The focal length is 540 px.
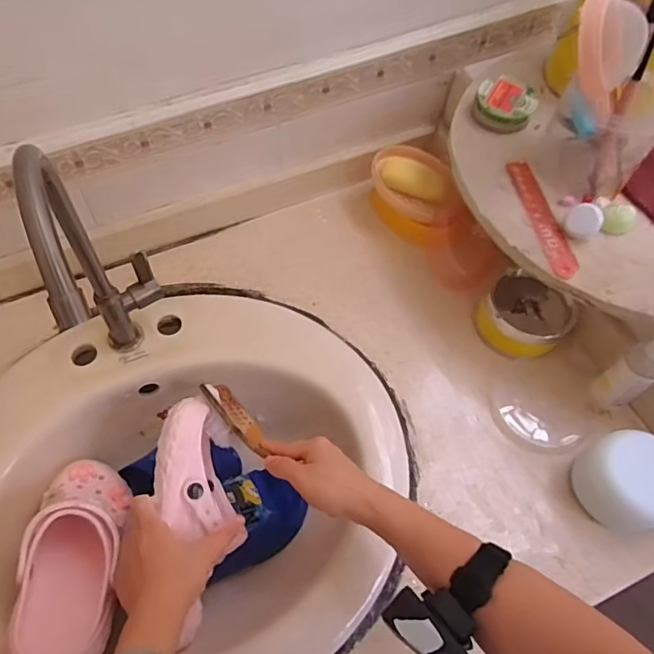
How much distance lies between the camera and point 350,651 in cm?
48.5

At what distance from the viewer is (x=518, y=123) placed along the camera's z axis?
2.122 feet

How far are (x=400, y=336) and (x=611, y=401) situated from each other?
0.771ft

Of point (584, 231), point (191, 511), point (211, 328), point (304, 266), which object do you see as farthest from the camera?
point (304, 266)

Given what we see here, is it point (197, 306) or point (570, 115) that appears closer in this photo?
point (570, 115)

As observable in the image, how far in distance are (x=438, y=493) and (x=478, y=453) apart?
0.064m

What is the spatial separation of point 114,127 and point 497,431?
53.2 centimetres

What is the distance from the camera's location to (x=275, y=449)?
51.8cm

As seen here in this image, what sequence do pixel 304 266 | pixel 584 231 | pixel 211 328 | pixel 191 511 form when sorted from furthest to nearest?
pixel 304 266 > pixel 211 328 > pixel 584 231 > pixel 191 511

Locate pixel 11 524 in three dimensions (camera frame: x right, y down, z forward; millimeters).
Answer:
(-331, 206, 531)

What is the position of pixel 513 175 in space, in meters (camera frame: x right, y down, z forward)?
(0.201, -0.165, 0.621)

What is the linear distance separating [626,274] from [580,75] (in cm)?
19.1

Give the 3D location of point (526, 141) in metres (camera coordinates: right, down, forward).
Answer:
(0.221, -0.207, 0.638)

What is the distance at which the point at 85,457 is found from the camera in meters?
0.595

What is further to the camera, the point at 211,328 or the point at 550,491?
the point at 211,328

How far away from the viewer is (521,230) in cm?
57.1

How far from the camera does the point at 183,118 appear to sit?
60.1 centimetres

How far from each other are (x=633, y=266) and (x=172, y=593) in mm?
525

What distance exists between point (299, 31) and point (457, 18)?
0.691ft

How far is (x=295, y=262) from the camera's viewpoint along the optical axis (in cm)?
71.5

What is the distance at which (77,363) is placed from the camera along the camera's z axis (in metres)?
0.602

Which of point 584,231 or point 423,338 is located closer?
point 584,231

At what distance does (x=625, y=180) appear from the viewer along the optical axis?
608mm
